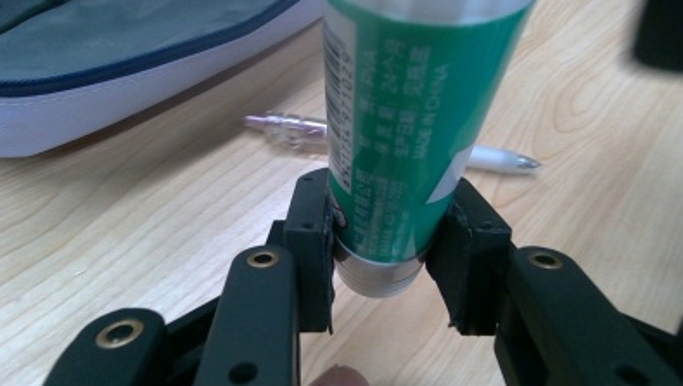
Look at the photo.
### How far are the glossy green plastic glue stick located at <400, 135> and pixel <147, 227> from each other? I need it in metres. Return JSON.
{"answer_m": 0.126}

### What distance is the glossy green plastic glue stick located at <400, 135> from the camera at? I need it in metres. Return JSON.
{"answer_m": 0.056}

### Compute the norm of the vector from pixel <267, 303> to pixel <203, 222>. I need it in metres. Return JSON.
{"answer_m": 0.101}

